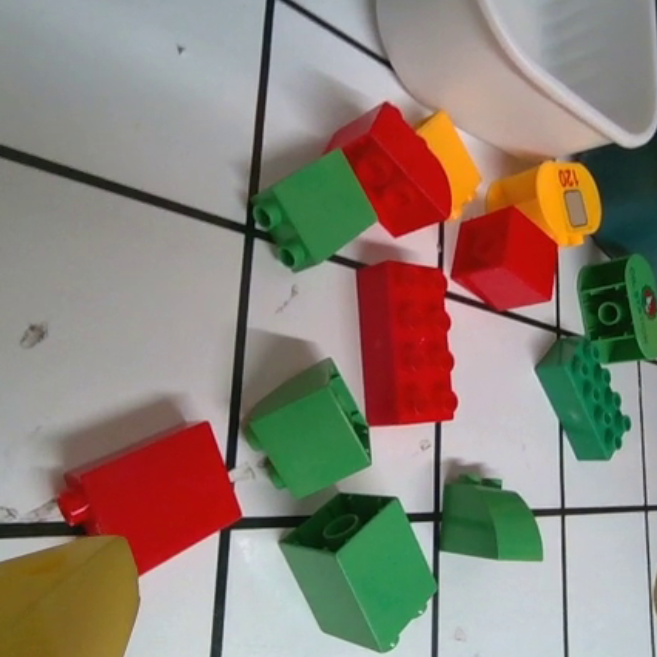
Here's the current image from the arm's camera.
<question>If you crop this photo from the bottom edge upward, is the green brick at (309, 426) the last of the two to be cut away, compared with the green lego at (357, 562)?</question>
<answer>yes</answer>
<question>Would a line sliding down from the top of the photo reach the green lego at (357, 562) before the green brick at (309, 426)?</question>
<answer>no</answer>
